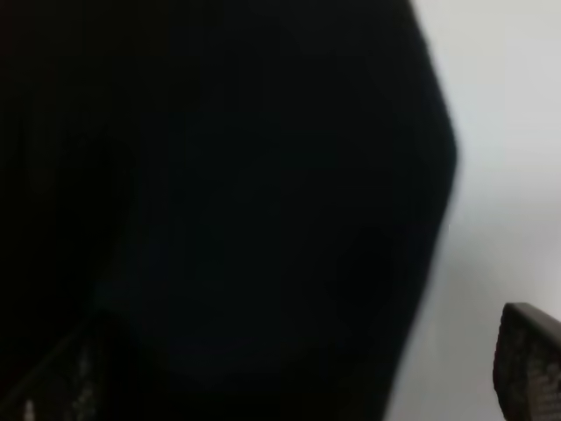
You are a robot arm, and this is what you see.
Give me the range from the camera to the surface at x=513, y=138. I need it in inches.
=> 7 in
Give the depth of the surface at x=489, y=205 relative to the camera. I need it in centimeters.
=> 19 cm
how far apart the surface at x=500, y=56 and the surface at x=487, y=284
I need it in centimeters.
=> 8 cm
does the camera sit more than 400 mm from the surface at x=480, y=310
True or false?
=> false
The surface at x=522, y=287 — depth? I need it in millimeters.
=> 196 mm
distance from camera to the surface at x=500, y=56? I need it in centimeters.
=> 18 cm
